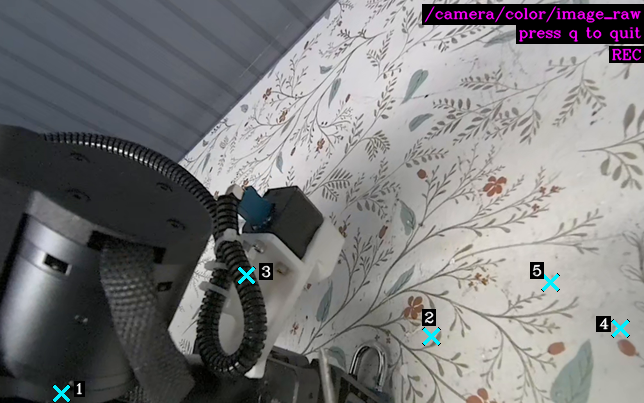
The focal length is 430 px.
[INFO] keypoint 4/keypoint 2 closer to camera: keypoint 4
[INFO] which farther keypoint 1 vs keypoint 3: keypoint 3
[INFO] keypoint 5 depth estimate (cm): 21.8
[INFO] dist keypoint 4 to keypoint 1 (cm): 22.2
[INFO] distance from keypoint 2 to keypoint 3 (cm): 13.0
